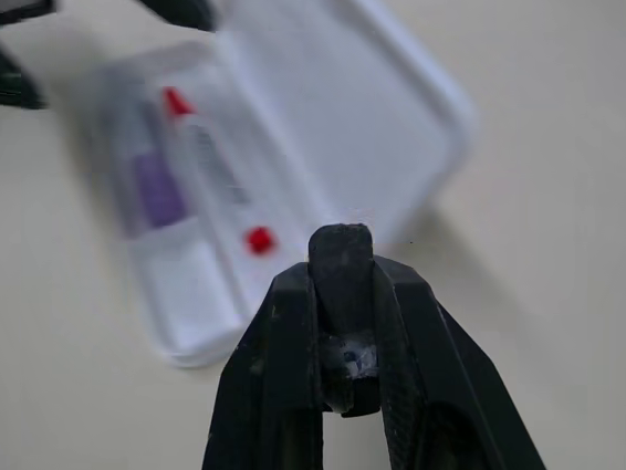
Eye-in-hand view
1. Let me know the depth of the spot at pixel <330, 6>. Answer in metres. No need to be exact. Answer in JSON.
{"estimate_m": 0.19}
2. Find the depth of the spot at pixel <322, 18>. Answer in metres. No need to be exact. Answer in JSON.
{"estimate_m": 0.19}
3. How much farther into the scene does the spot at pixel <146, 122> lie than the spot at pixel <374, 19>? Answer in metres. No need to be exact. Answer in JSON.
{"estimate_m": 0.09}
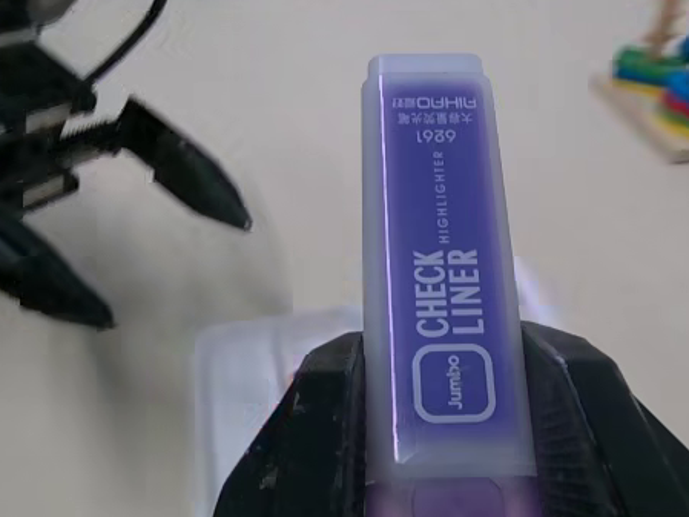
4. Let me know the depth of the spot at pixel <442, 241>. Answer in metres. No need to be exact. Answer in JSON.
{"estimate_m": 0.10}
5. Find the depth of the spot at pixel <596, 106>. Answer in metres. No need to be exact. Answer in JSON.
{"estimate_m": 0.51}
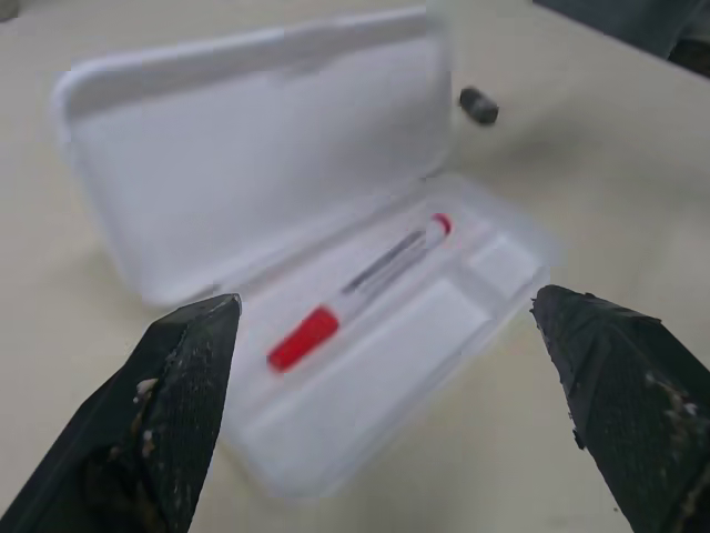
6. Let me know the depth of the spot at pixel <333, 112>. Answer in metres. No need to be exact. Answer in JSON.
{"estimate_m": 0.21}
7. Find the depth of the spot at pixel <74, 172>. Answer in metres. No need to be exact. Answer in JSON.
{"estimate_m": 0.15}
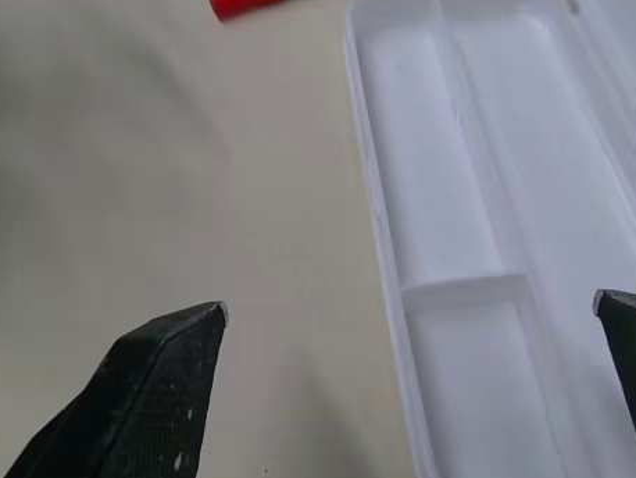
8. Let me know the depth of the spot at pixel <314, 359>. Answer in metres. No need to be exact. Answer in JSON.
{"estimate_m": 0.16}
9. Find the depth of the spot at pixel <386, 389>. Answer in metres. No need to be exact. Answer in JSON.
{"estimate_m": 0.16}
